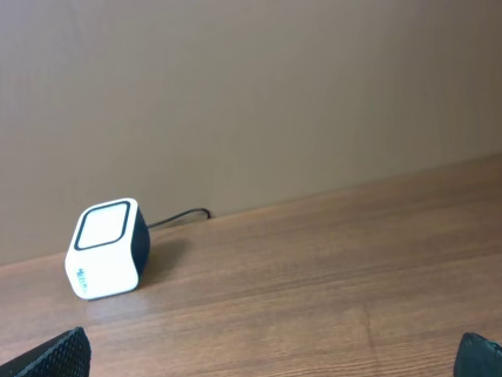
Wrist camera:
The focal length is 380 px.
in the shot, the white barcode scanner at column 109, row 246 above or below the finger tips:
Above
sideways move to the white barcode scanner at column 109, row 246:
Left 20.9 cm
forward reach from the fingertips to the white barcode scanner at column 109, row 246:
34.7 cm
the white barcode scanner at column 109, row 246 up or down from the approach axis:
Down
